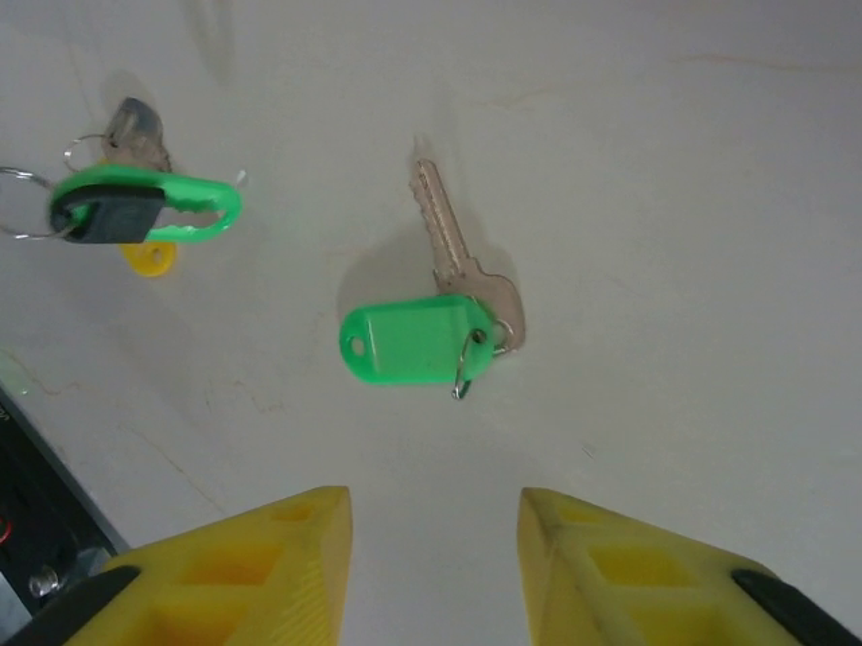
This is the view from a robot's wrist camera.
I need the offset from my fingertips to the green key at pixel x=433, y=339 along my own left/right, up/down and forward/back axes. In inches, please. Number only. Positive means right and down and forward.
=> +0.0, -0.3, +2.0
need the TCP aimed at the small silver key at pixel x=459, y=275, camera frame up or down?
=> up
Would the hand remain short of the small silver key at pixel x=459, y=275 following a 5 inches forward move along its axis? Return a boolean.
=> false
